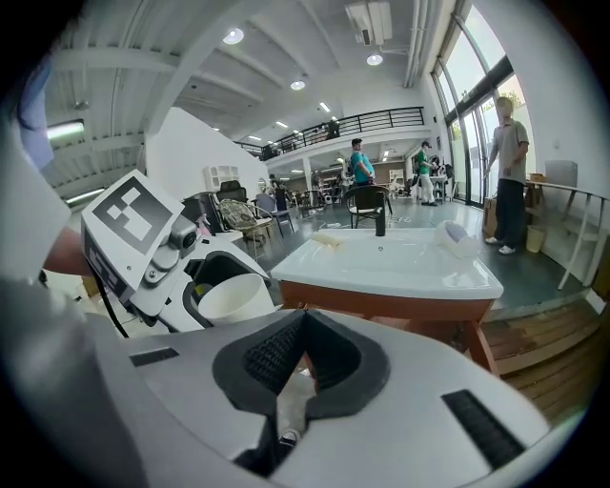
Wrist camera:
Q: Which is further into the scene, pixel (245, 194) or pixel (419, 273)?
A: pixel (245, 194)
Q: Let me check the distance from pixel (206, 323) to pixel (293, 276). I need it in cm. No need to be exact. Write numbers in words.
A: thirty centimetres
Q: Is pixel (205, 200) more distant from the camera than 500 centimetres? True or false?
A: false
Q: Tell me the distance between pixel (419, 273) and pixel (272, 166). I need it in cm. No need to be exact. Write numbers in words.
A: six hundred eighty centimetres
